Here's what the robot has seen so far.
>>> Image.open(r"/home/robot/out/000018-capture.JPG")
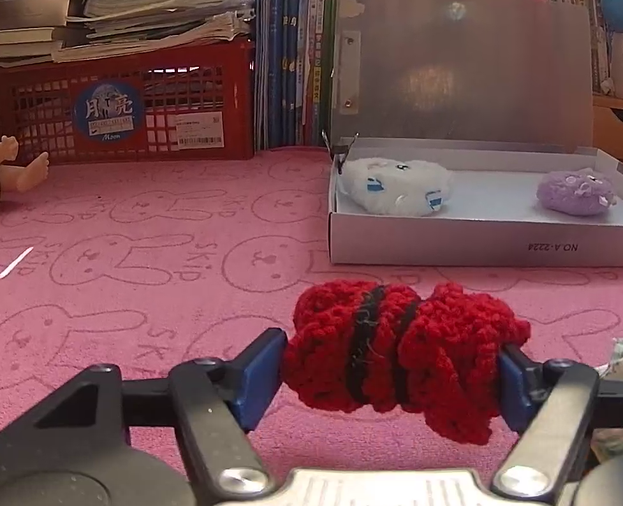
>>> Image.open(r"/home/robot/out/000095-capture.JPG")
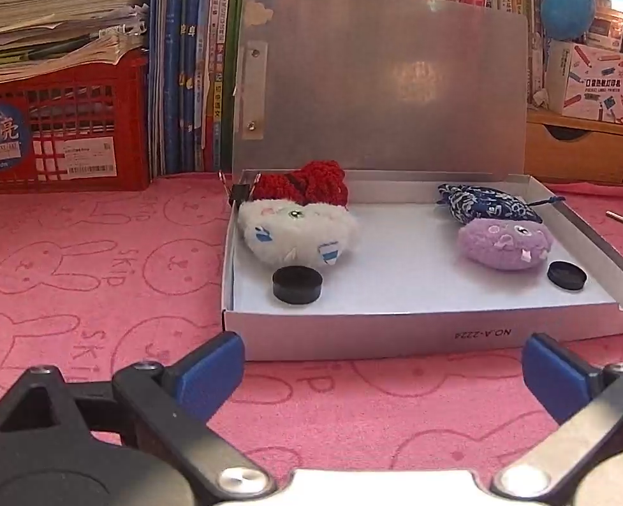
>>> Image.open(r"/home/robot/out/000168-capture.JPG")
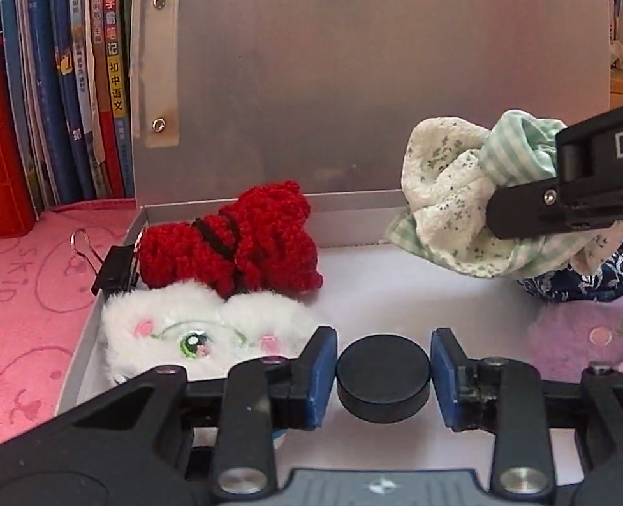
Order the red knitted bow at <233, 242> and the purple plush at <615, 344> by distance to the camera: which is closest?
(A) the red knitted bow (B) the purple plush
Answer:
B
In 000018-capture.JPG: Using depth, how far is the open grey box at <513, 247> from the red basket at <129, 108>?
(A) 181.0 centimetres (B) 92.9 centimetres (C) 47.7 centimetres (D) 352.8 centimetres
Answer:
C
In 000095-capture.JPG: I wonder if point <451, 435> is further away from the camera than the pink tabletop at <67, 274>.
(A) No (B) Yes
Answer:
A
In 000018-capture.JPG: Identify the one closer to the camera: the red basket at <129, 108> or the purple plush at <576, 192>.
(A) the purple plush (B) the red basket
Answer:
A
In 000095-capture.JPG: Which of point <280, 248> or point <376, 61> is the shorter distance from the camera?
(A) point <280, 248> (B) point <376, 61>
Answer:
A
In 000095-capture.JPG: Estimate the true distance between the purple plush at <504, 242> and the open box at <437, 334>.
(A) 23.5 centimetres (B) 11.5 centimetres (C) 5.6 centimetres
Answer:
B
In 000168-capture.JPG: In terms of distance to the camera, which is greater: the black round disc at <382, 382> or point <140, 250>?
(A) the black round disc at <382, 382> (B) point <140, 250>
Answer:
B
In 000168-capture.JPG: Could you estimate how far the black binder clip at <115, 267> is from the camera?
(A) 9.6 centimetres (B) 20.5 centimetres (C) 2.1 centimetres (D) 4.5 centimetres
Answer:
B
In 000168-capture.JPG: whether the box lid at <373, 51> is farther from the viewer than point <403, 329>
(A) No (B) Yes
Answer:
B
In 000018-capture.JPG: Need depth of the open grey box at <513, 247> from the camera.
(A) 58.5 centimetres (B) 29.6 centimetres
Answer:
B
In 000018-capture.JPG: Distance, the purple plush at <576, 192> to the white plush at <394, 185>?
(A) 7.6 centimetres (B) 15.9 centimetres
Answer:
B
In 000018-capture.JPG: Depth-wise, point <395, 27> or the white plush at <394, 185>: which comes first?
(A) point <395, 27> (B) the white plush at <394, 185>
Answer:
B
